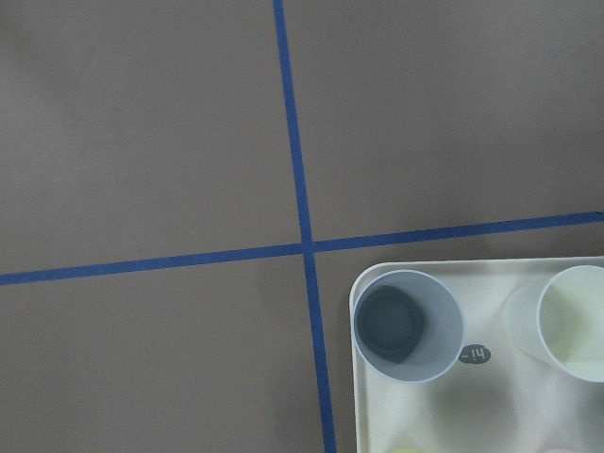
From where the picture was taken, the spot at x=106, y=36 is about 42.2cm away.
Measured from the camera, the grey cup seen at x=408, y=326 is 37.0cm away.
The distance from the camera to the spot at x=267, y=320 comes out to 37.7cm.
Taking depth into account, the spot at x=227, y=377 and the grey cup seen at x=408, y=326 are 15.8cm apart.
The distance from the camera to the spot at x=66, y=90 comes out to 41.5cm.
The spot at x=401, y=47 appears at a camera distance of 41.4cm.
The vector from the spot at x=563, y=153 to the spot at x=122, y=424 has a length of 45.2cm.
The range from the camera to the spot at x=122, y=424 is 36.7cm.
